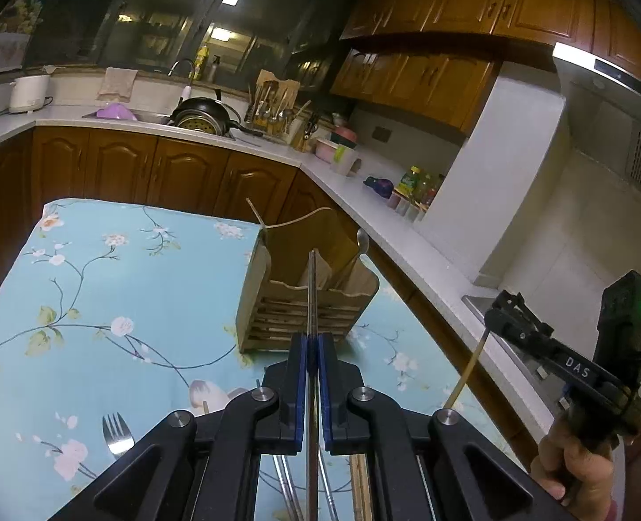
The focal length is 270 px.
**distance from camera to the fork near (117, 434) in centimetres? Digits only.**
16.0

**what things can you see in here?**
there's a slatted holder, a fork, spoons, a floral table cover, a black pan, a sink with a faucet, bottles, wooden cabinets, a black gripper and a hand.

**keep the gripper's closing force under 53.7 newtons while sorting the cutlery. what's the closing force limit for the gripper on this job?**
the closing force should stay under 53.7 newtons.

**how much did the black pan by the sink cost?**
i can't tell what the pan cost from a photo.

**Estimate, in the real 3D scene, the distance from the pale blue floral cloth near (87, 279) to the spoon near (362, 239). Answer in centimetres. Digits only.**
40.6

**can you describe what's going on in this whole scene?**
it's a kitchen with brown wooden cabinets and a white counter running around a table with a light blue floral cover. a black gripper reaches in from the bottom, holding something long and thin upright in front of a slatted holder, with some cutlery lying around it. a hand on the right is gripping a black handheld device.

